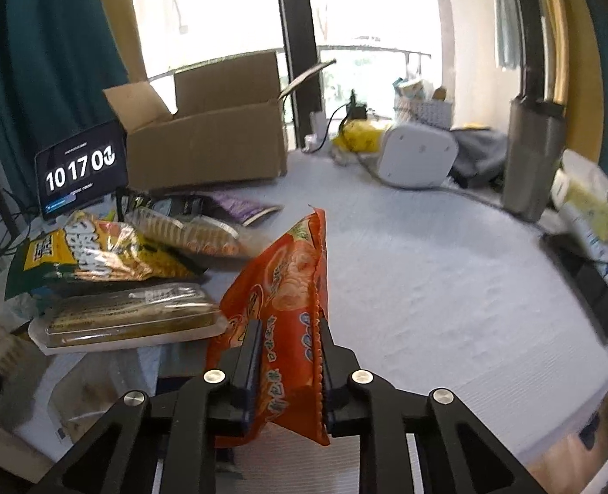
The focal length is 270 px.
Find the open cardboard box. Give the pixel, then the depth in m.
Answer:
(207, 145), 0.374 m

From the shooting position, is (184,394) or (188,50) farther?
(188,50)

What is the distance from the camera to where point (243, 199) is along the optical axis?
385mm

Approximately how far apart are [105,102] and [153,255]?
510mm

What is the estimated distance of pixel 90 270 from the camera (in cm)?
14.8

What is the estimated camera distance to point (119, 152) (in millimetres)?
461

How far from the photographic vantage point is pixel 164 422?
5.8 cm

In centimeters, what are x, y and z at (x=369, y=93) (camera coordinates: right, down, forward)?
(54.8, -125.7, 189.4)

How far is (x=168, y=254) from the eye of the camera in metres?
0.20

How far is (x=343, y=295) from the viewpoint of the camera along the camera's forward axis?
22.0 centimetres

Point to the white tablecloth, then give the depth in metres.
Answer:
[443, 284], 0.214 metres

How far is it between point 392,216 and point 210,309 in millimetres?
243

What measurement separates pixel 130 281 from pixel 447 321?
9.34 inches

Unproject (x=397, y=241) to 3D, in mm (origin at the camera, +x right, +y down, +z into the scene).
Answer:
(98, -6, 271)

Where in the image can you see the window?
(360, 14)

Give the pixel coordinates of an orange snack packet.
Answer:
[286,284]

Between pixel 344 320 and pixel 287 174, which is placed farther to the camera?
pixel 287 174

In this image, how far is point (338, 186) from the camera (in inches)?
15.37

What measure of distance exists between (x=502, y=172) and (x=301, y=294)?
419mm

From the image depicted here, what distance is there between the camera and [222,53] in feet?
5.06

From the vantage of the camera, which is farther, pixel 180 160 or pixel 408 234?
pixel 180 160
